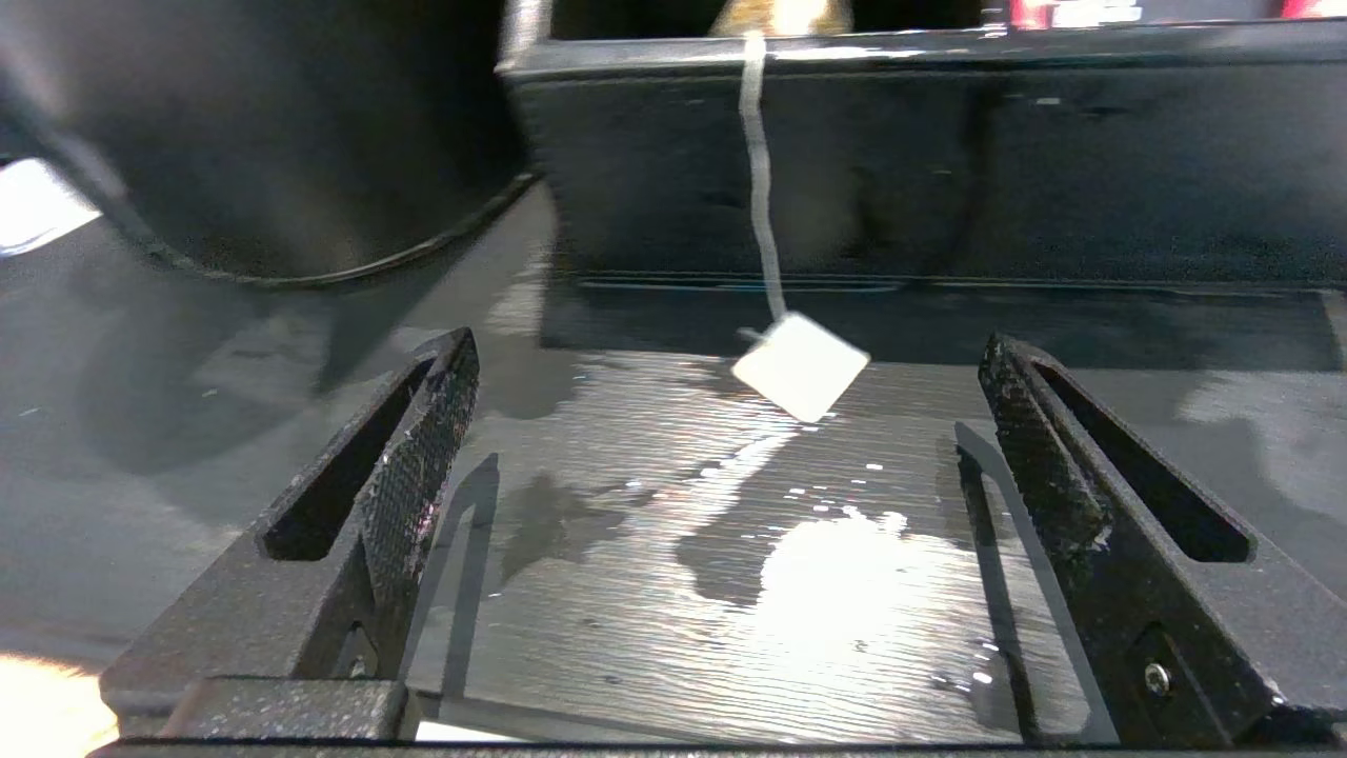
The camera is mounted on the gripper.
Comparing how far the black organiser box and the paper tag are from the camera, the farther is the paper tag.
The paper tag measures two centimetres across.
